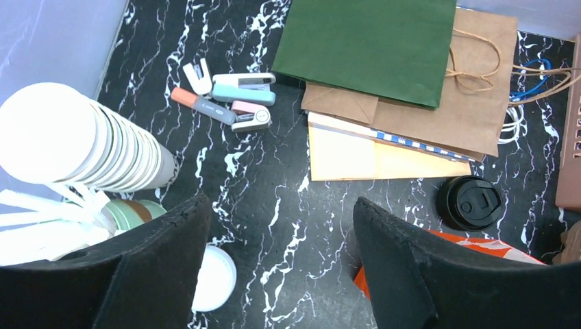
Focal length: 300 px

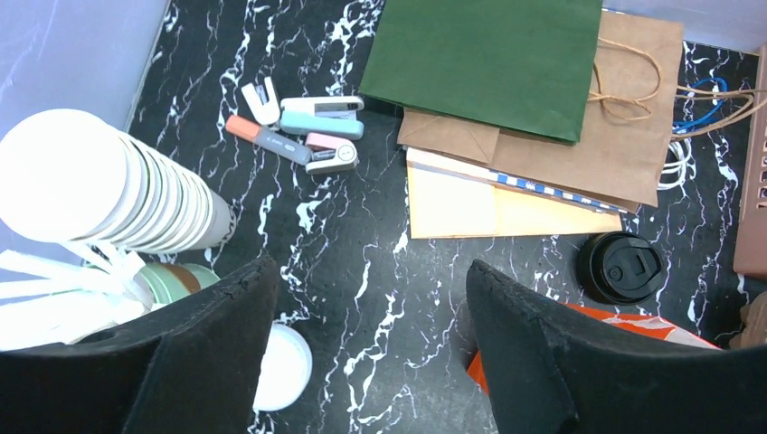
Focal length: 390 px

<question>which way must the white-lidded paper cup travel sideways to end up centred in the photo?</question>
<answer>right</answer>
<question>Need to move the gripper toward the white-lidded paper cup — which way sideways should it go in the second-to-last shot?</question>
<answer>left</answer>
